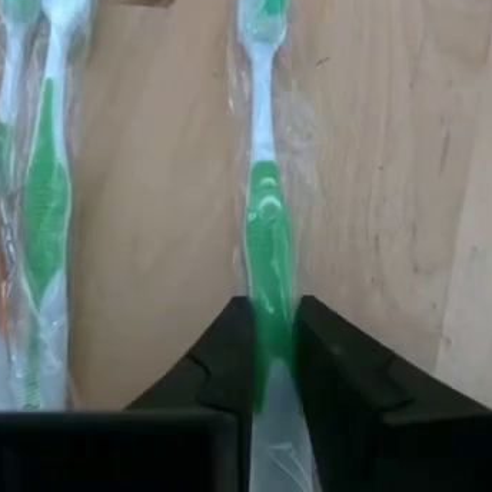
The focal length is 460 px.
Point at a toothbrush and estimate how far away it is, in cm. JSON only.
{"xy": [49, 356], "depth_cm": 10.0}
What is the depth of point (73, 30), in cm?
11.8
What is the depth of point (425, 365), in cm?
8.8
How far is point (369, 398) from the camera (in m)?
0.06
